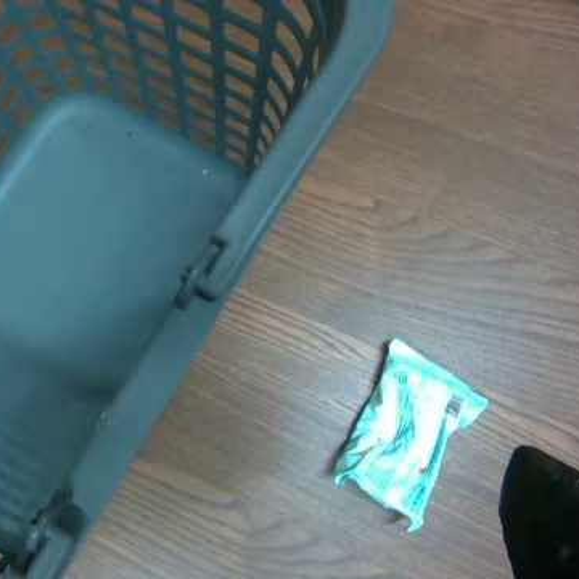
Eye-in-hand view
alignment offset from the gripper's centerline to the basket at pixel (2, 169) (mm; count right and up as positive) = -194, -35
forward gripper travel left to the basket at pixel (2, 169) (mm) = 396
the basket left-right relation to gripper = left
